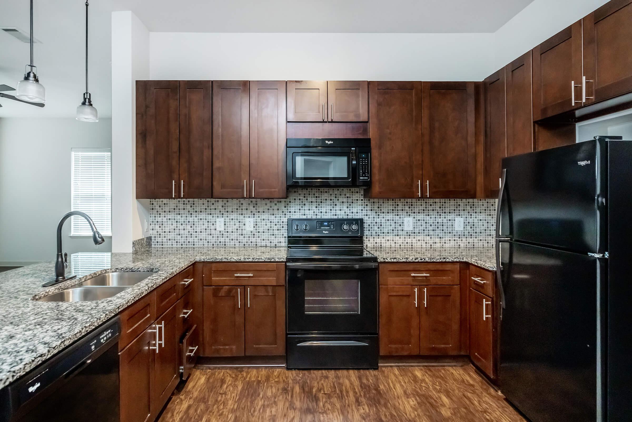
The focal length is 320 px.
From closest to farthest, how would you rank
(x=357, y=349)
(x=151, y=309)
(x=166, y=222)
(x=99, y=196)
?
(x=151, y=309) < (x=357, y=349) < (x=166, y=222) < (x=99, y=196)

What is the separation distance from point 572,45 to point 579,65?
15 cm

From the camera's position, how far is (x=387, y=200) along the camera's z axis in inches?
121

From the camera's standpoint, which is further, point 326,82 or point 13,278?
point 326,82

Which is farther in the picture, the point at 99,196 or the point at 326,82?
the point at 99,196

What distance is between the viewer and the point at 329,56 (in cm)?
307

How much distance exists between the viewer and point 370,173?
273 centimetres

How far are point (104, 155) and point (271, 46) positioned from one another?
14.7ft

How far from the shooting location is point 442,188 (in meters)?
2.78

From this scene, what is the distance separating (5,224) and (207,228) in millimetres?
5435

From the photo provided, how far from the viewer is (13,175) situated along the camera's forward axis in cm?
588

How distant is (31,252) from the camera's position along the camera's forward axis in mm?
5895

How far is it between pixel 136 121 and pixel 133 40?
0.68 meters

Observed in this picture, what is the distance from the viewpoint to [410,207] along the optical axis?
3.07m

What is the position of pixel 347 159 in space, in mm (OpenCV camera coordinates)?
(268, -434, 2725)

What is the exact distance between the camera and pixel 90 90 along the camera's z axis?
4.56 meters

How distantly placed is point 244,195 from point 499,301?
209 cm

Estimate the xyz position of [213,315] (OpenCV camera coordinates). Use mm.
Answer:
(-804, 817, 2502)

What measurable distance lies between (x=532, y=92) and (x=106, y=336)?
9.29 ft

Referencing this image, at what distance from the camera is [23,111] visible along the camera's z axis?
17.9 feet

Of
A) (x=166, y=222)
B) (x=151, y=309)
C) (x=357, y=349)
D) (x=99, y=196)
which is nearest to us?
(x=151, y=309)

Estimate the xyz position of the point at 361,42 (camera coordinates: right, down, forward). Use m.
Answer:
(0.44, -1.62, 3.08)

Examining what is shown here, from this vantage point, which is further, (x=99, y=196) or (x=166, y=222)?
(x=99, y=196)
